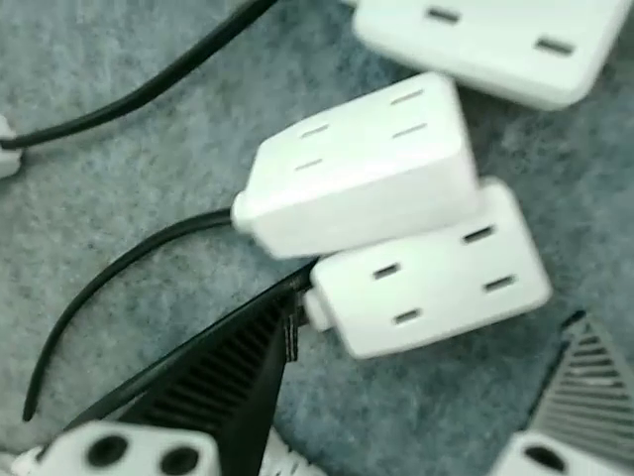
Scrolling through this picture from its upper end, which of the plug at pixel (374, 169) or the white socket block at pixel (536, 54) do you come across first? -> The white socket block.
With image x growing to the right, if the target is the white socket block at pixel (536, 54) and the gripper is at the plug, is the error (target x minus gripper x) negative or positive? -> Positive.
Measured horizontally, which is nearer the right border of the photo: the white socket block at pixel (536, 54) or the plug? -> The white socket block.
